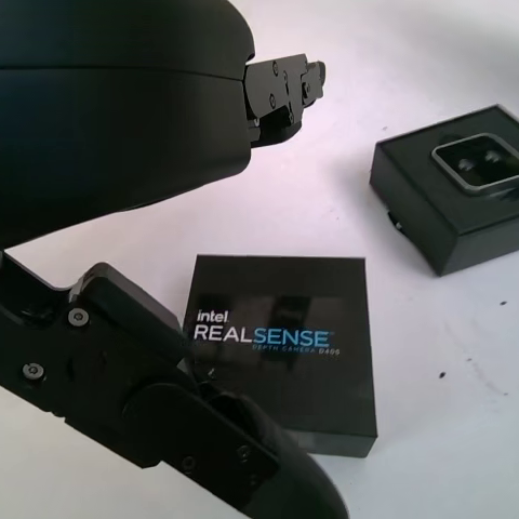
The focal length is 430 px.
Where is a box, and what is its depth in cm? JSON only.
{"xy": [461, 229], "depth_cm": 21.6}
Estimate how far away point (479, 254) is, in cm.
23.5
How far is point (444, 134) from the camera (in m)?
0.250
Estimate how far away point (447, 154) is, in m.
0.240
